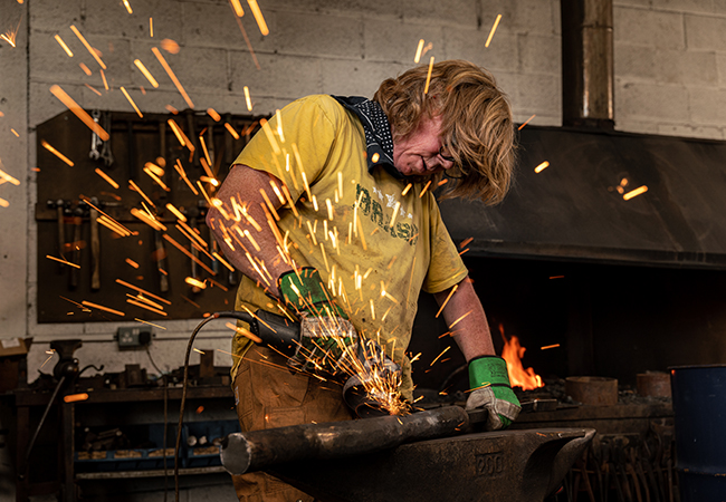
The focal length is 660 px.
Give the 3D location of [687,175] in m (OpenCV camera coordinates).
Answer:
(1.64, -0.38, 3.33)

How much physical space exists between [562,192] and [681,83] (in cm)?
167

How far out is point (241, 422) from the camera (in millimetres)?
1475

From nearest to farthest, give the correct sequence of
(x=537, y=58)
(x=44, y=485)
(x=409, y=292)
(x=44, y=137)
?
1. (x=409, y=292)
2. (x=44, y=485)
3. (x=44, y=137)
4. (x=537, y=58)

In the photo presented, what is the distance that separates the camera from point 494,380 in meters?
1.81

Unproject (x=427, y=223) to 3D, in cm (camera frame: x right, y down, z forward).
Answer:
(18, -8, 182)

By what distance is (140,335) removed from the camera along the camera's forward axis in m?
3.20

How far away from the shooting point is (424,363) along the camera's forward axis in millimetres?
3350

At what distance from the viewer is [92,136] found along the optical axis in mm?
3266

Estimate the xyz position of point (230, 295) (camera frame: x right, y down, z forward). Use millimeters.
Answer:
(-672, 224, 3342)

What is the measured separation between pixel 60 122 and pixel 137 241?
695 mm

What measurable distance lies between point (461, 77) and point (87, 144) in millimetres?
2303

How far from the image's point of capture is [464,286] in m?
1.97

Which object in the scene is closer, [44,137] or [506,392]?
[506,392]

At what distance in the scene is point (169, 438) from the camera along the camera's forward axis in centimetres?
311

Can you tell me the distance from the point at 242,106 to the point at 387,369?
2.42m

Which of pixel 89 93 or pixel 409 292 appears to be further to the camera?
pixel 89 93

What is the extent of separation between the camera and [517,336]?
3.51 metres

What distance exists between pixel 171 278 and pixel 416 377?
1.33 meters

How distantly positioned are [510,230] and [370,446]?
6.17ft

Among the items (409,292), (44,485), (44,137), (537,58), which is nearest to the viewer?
(409,292)

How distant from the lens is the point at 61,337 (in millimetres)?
3143

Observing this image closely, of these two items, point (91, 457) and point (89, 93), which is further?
point (89, 93)
